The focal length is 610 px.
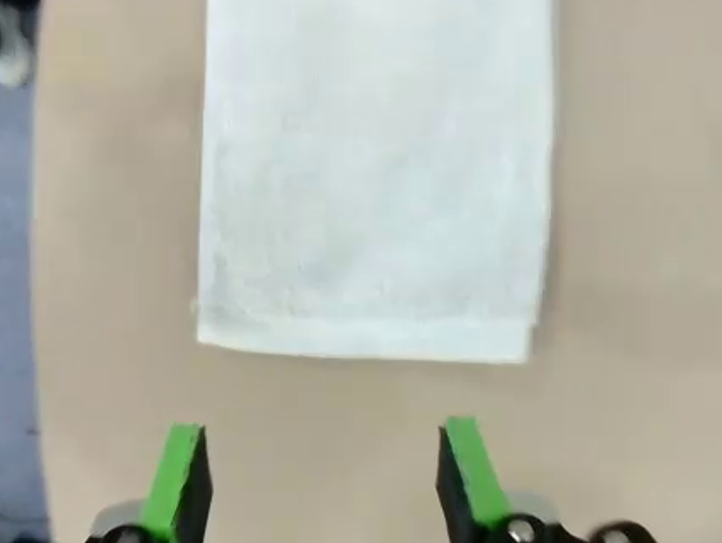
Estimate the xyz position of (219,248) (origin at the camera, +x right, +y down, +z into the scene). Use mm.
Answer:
(-76, -12, 325)

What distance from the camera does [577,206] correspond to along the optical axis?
0.298 metres

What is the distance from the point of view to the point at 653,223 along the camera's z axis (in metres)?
0.294

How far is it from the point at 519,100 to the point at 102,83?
0.229 metres

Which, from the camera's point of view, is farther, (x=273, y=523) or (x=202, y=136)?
(x=273, y=523)

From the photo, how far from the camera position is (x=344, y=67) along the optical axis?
302 millimetres

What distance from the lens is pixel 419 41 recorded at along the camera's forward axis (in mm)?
295

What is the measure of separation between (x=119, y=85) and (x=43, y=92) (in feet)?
0.181

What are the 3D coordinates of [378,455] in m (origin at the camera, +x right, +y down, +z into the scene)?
(0.011, 0.102, 0.331)

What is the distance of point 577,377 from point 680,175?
120mm

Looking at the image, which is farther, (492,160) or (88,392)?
(88,392)

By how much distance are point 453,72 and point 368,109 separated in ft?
0.154

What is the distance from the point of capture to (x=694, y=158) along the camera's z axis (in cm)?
28.6

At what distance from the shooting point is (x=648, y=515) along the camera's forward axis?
0.316 meters

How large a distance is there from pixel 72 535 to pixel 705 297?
16.87 inches

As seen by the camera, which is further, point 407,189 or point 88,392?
point 88,392

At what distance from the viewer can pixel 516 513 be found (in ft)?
0.342

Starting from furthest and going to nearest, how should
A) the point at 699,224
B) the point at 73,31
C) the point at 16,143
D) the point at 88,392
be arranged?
the point at 16,143 → the point at 88,392 → the point at 73,31 → the point at 699,224

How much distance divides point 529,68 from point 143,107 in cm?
20.8

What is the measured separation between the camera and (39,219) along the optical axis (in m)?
0.338

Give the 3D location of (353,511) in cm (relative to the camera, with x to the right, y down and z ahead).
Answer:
(-0.3, 13.9, 33.8)

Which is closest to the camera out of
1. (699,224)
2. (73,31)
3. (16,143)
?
(699,224)

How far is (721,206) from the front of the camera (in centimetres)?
28.8
